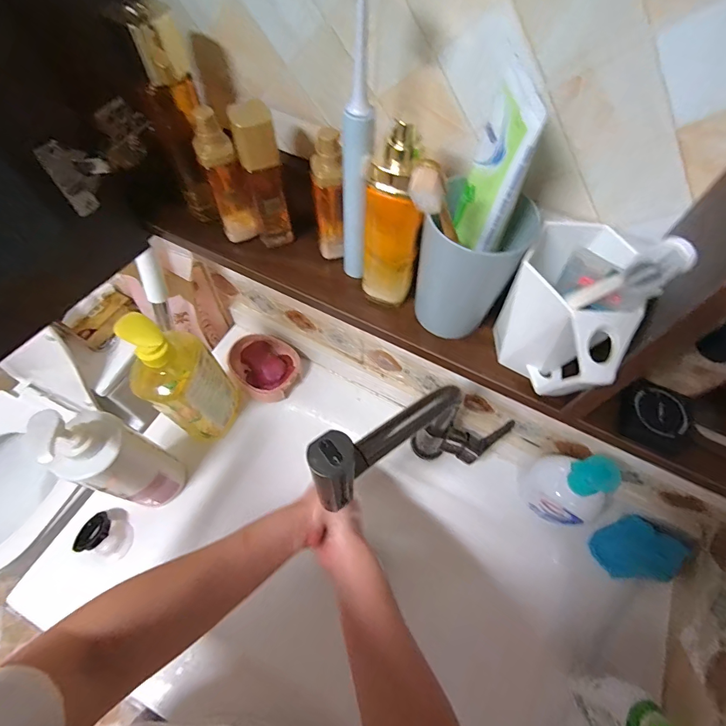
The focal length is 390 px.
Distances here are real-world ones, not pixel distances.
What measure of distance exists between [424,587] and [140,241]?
0.585 m

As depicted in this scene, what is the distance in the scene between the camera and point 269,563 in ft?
1.424

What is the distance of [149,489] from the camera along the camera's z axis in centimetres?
52.7

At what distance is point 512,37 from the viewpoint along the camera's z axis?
21.2 cm

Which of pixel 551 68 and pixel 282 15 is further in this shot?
pixel 282 15

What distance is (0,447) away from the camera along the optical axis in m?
1.079

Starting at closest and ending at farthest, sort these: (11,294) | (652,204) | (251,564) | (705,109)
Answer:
(705,109) < (652,204) < (11,294) < (251,564)

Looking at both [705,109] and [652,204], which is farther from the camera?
[652,204]

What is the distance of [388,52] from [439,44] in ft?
0.120

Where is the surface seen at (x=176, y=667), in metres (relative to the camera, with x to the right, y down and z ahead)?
(-0.226, 0.370, 0.495)

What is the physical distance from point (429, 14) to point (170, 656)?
53.8cm

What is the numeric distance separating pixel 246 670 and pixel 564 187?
65.2 cm

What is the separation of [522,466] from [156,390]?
516 mm

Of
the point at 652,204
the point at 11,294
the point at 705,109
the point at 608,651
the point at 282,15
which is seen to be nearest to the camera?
the point at 705,109

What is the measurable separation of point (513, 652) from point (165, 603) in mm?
432

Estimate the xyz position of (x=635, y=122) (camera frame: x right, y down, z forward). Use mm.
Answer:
(158, -139, 214)

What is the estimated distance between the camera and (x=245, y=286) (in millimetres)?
631

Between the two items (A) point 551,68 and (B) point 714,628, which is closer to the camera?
(A) point 551,68

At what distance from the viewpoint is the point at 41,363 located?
43.70 inches

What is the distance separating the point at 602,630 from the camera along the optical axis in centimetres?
50.8

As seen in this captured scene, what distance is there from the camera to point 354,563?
0.446 m

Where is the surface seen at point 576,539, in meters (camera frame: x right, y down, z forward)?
(0.308, 0.252, 0.549)

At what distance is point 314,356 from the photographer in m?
0.686
